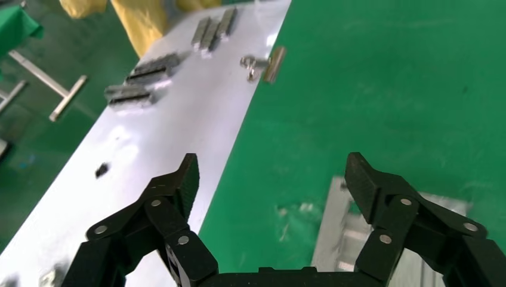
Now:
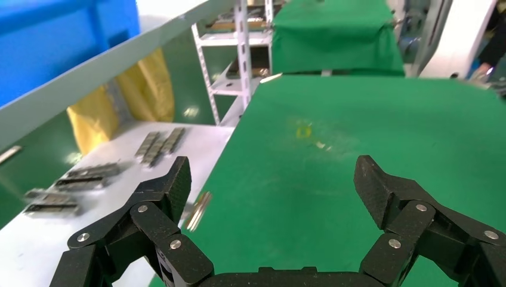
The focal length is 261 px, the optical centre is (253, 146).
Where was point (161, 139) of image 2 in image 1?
[214, 23]
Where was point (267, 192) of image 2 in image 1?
[348, 36]
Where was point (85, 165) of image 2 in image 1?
[147, 59]
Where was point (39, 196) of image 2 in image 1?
[116, 92]
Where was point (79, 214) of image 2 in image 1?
[154, 102]
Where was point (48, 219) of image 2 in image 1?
[129, 110]
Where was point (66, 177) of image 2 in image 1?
[134, 73]
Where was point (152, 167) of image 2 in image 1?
[211, 52]
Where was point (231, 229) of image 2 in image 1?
[314, 75]
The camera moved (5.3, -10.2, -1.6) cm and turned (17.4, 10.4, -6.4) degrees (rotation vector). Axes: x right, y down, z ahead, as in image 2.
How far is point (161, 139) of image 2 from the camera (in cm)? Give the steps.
Match in image 1: (214, 23)
Lens distortion: small
Without the rotation = (214, 23) rotated by (-17.4, -10.4, 6.4) degrees = (179, 101)
Disparity in y = 101 - 139 = -38 px
Pixels from centre = 101 - 146 = -45 px
Depth = (focal length * move down - pixels from centre * move ahead) / disparity = (261 * (-10.2) - (-45) * (-1.6)) / (-38) = (-2662.2 - 72) / (-38) = -2734.2 / (-38) = 72.0 cm
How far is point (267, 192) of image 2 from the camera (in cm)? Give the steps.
Match in image 1: (348, 36)
Lens distortion: small
Without the rotation = (348, 36) rotated by (-17.4, -10.4, 6.4) degrees = (298, 131)
Disparity in y = 131 - 192 = -61 px
Pixels from centre = 131 - 146 = -15 px
Depth = (focal length * move down - pixels from centre * move ahead) / disparity = (261 * (-10.2) - (-15) * (-1.6)) / (-61) = (-2662.2 - 24) / (-61) = -2686.2 / (-61) = 44.0 cm
